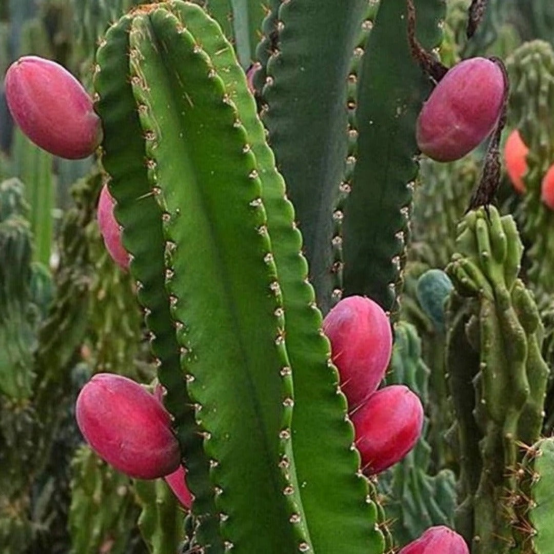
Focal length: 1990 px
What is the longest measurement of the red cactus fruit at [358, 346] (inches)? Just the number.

2.3

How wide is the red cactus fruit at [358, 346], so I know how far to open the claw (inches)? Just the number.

1.3

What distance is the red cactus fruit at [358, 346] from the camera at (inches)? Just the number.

42.9

